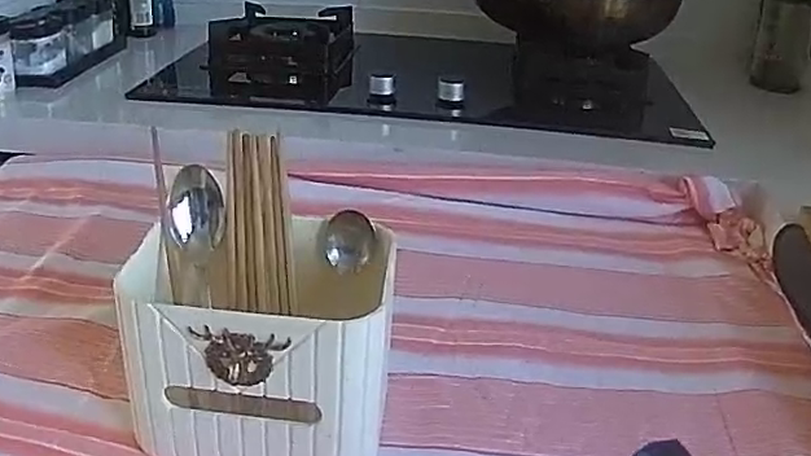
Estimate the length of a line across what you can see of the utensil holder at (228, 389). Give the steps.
Actual span ~ 16.0 cm
Edge pixels: (120, 335), (388, 356)
Span in pixels = sqrt((388 - 120)**2 + (356 - 335)**2) = 269 px
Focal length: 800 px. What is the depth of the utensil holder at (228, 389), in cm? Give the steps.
Distance = focal length * actual span / span in pixels = 800 * 16.0 / 269 = 47.6 cm
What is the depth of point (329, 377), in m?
0.45
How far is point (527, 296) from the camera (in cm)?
68.3
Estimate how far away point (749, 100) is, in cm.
106.7
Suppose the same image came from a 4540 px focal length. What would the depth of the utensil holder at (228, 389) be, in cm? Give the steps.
Distance = focal length * actual span / span in pixels = 4540 * 16.0 / 269 = 270.0 cm
